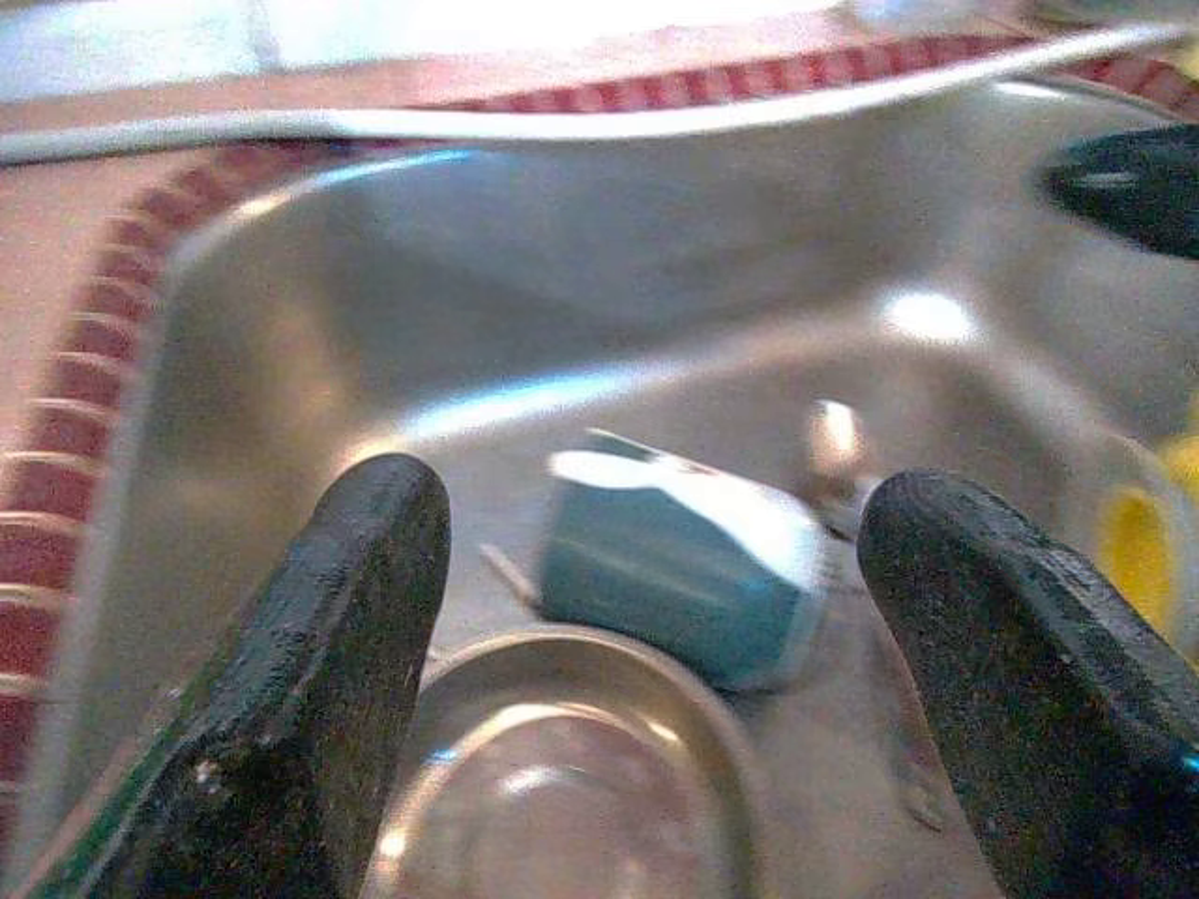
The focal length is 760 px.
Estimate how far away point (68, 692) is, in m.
0.14
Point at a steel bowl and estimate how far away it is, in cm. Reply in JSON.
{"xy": [544, 796], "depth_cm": 24.9}
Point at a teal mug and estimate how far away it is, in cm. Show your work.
Location: (682, 572)
Opposite edges: (545, 520), (819, 613)
Span in the image = √((819 - 545)² + (613 - 520)²) = 289 px
True span ≈ 10.0 cm
Distance from the camera = focal length × true span / span in the image = 760 × 10.0 / 289 = 26.3 cm
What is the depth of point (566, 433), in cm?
37.4
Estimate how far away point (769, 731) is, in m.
0.28
